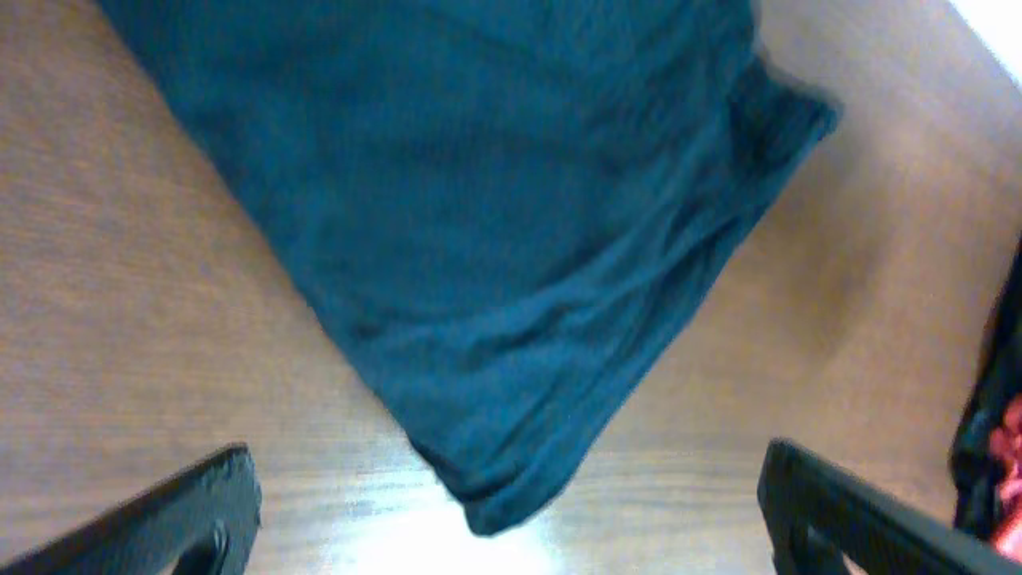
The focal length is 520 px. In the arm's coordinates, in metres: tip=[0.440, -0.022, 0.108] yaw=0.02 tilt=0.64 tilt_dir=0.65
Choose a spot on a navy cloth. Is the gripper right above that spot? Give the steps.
Navy cloth: at (505, 165)
Going straight down, the gripper lands at: (348, 349)
Gap right in the picture ≈ 0.068 m
Gap up in the picture ≈ 0.074 m
Picture right, in the arm's axes = (cos(yaw), sin(yaw)) = (cos(0.02), sin(0.02)) = (1.000, 0.020)
Picture up, in the arm's axes = (-sin(yaw), cos(yaw)) = (-0.020, 1.000)
Move = gap right × picture right + gap up × picture up = 0.068 × (1.000, 0.020) + 0.074 × (-0.020, 1.000) = (0.067, 0.075) m
Target = tip + move = (0.440, -0.022) + (0.067, 0.075) = (0.507, 0.053) m
Distance to move = √(0.067² + 0.075²) = 0.101 m
Lined up (within 0.02 m)? 0.101 ≥ 0.02, so no
